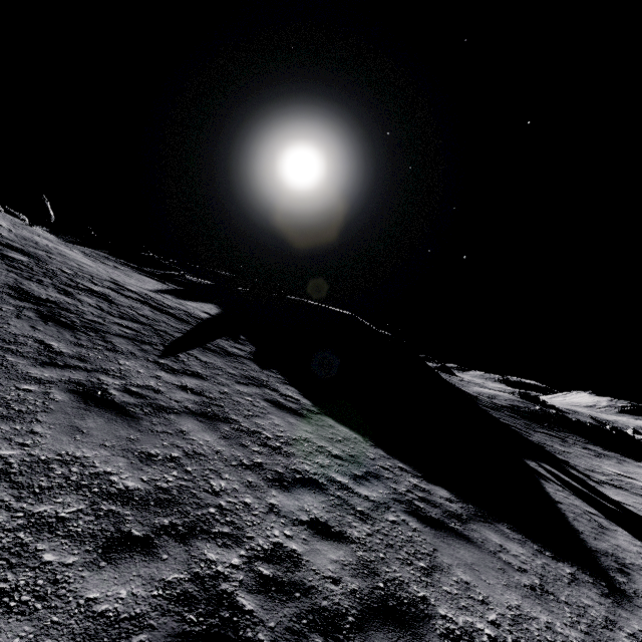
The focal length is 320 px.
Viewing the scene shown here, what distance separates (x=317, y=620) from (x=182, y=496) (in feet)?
6.42

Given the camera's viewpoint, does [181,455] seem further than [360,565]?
Yes

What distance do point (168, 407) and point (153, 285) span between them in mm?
17738

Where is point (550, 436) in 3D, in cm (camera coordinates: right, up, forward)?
(1921, -971, 2691)

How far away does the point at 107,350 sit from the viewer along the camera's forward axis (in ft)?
23.8

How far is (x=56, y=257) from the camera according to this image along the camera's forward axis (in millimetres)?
16781

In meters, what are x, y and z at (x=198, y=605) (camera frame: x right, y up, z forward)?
(-1.03, -2.37, 2.68)

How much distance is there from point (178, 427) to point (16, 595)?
9.88ft

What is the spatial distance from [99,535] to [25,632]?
86 cm

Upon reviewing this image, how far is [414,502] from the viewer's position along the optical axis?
6.02 metres

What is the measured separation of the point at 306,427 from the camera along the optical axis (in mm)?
7508

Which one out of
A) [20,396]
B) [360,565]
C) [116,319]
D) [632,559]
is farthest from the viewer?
[116,319]

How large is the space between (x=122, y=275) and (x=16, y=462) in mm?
19626

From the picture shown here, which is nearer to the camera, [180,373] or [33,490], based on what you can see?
[33,490]

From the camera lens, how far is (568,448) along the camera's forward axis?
23172 millimetres

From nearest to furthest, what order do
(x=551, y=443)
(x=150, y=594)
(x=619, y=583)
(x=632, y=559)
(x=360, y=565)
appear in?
(x=150, y=594) → (x=360, y=565) → (x=619, y=583) → (x=632, y=559) → (x=551, y=443)

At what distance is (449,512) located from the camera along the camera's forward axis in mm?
6180

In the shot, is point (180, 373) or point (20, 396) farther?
point (180, 373)

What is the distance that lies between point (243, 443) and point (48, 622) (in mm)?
3448

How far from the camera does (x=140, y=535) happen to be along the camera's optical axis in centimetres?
311

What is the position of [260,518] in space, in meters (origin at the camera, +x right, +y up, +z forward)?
(-0.75, -2.45, 3.98)

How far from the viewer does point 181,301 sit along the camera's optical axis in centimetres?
1869

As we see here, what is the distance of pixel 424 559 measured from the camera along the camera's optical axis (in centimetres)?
446
